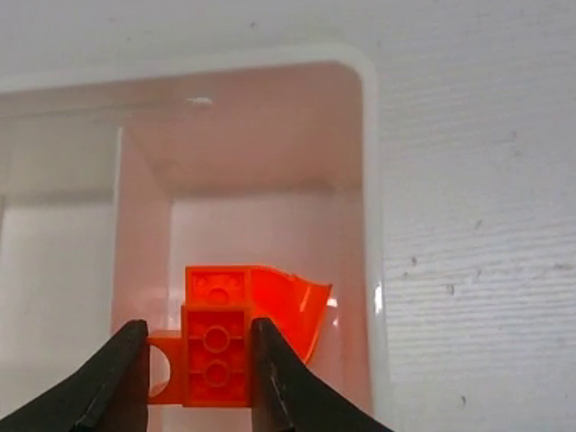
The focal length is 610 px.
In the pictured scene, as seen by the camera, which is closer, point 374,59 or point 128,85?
point 128,85

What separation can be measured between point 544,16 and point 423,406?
180mm

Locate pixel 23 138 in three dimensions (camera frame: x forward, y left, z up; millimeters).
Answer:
(229, 102, 30)

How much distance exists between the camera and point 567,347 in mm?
246

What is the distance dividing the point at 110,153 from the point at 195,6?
0.111m

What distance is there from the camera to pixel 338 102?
20.2 centimetres

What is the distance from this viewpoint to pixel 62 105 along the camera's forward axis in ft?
0.678

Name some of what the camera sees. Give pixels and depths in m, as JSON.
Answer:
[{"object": "orange brick", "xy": [216, 358], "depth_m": 0.138}]

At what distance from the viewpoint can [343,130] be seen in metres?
0.211

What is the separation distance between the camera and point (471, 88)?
0.925 feet

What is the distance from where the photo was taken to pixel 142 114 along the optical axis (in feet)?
0.700

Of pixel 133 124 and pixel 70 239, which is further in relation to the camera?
pixel 70 239

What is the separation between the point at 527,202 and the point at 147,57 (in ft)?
0.623

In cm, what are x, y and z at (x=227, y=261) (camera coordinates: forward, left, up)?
(26.7, 2.7, -2.0)

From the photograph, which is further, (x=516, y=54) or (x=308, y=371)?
(x=516, y=54)

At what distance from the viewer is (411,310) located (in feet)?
0.841

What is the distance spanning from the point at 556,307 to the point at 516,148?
69 millimetres

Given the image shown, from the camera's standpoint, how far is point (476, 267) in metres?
0.259
